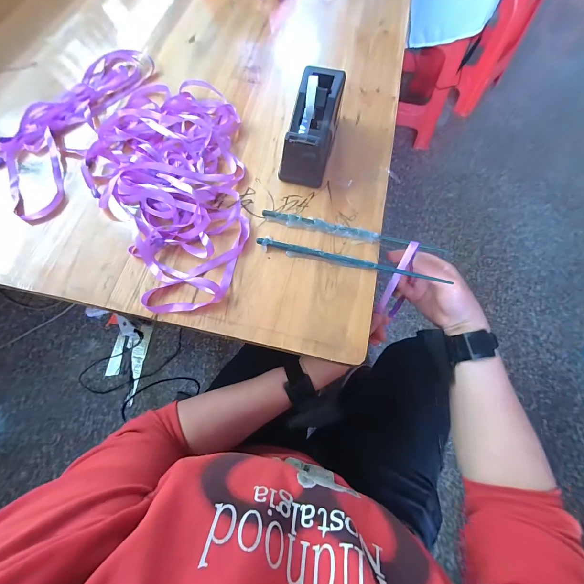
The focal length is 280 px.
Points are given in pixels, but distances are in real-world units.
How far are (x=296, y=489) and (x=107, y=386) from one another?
0.97m

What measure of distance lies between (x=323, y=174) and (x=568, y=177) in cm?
160.7

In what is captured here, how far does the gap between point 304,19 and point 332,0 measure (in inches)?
3.52

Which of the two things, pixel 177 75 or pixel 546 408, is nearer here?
pixel 177 75

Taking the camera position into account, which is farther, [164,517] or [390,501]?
[390,501]

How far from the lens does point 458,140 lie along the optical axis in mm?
1384

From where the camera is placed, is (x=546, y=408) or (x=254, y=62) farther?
(x=546, y=408)

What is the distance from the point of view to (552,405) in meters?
0.97

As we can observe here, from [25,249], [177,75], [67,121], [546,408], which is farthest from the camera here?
[546,408]

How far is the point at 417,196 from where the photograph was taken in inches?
49.99

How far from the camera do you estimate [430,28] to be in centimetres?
96.0

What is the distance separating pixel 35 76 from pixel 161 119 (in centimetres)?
28.8

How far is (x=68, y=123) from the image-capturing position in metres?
0.42

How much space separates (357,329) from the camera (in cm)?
31.4

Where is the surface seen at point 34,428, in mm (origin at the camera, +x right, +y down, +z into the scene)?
(-845, 446, 924)

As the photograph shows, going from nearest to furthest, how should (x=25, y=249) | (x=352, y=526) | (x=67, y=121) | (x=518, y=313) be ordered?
1. (x=352, y=526)
2. (x=25, y=249)
3. (x=67, y=121)
4. (x=518, y=313)

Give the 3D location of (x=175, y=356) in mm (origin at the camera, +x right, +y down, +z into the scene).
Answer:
(-414, 228, 1001)

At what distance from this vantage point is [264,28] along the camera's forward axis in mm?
523

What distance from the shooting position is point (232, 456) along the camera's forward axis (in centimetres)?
27.6

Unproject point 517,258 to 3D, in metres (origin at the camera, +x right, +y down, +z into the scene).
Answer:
(0.925, -0.140, 1.164)

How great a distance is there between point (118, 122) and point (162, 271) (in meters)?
0.27

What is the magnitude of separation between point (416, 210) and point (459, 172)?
0.32 metres

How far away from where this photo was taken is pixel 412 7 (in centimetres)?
93.2
